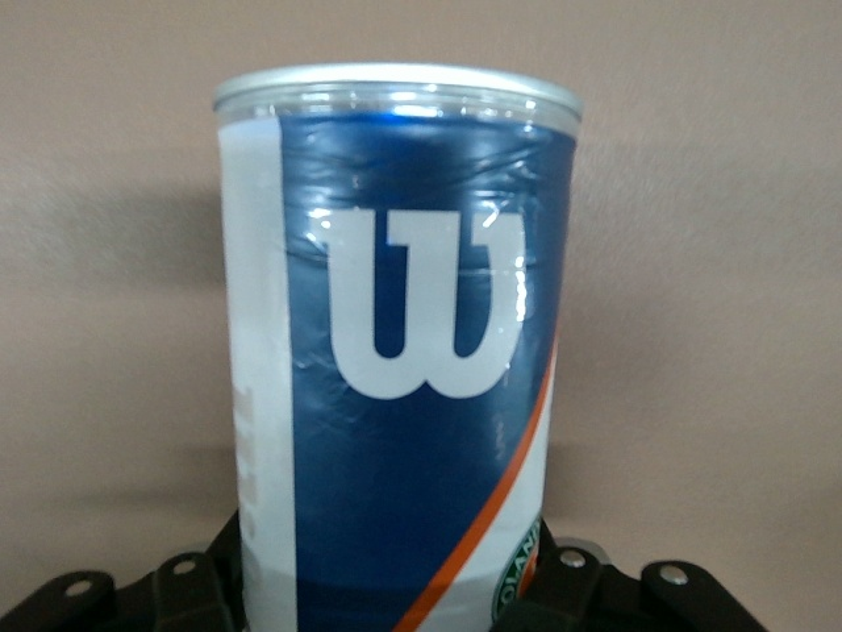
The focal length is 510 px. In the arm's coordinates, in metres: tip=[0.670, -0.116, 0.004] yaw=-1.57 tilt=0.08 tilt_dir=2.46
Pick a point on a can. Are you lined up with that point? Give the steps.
Can: pixel (395, 329)
Spot straight below the gripper: (392, 495)
Error right in the picture ~ 0.009 m
Error up in the picture ~ 0.071 m
Picture right, in the arm's axes = (cos(yaw), sin(yaw)) = (cos(-1.57), sin(-1.57)) = (0.001, -1.000)
Picture up, in the arm's axes = (-sin(yaw), cos(yaw)) = (1.000, 0.001)
Move = error right * picture right + error up * picture up = 0.009 * (0.001, -1.000) + 0.071 * (1.000, 0.001) = (0.071, -0.009) m
New position = tip + move = (0.670, -0.116) + (0.071, -0.009) = (0.741, -0.125) m
Distance to move = sqrt(0.071**2 + (-0.009)**2) = 0.072 m
Lined up (within 0.02 m)? 0.072 >= 0.02, so no
